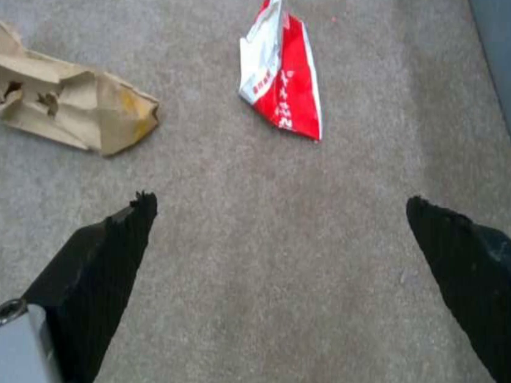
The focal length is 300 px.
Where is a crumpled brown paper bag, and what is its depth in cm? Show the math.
Location: (62, 103)
Edges: (38, 135), (72, 63)
Apparent span = √((72 - 38)² + (135 - 63)²) = 80 px
True span ≈ 8.3 cm
Depth = focal length × true span / apparent span = 300 × 8.3 / 80 = 31.1 cm
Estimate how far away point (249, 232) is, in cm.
30.8
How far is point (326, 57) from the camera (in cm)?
42.0
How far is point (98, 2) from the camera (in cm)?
42.8
